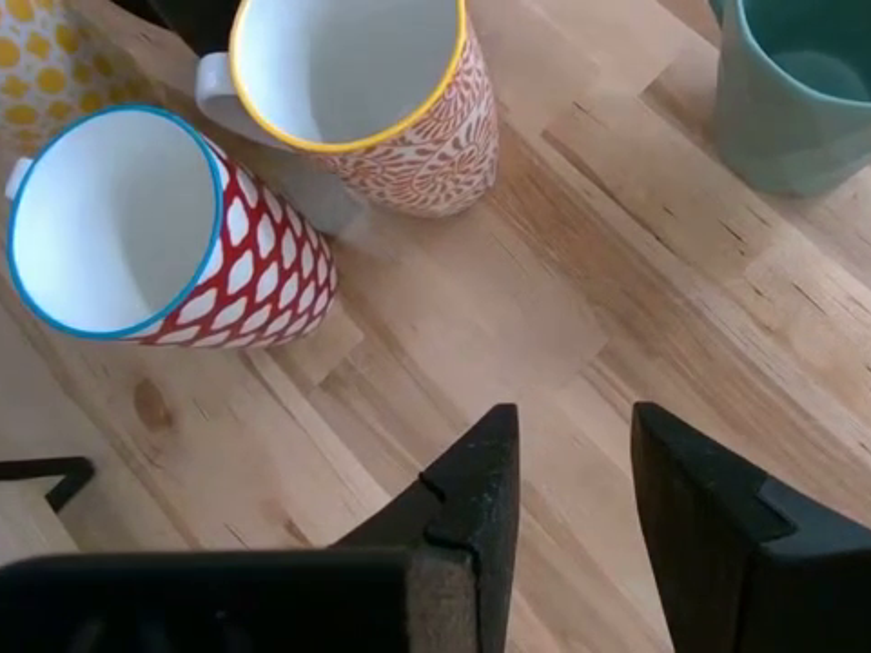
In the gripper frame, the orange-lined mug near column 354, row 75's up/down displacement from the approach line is 2.7 inches up.
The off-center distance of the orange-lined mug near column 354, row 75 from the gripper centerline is 3.1 inches to the left.
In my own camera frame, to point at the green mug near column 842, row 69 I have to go up.
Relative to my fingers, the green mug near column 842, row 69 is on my right.
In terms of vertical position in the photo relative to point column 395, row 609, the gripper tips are further up.
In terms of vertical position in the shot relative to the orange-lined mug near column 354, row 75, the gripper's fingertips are further down.
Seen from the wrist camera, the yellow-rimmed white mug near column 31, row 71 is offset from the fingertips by 8.7 inches to the left.
